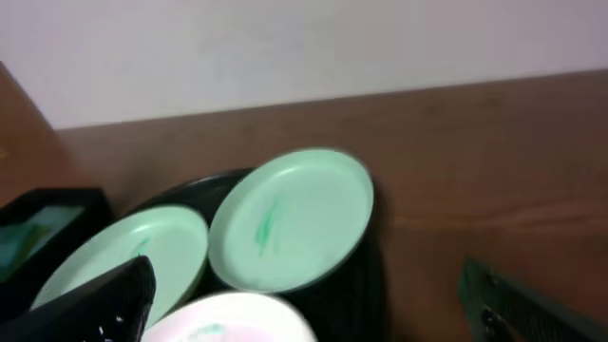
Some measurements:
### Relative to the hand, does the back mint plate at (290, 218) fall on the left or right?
left

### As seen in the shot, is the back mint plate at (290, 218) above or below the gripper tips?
above

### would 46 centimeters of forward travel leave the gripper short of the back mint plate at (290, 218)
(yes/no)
no

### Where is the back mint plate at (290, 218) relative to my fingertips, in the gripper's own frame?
left by 1.3 centimeters, down by 11.3 centimeters, forward by 20.6 centimeters

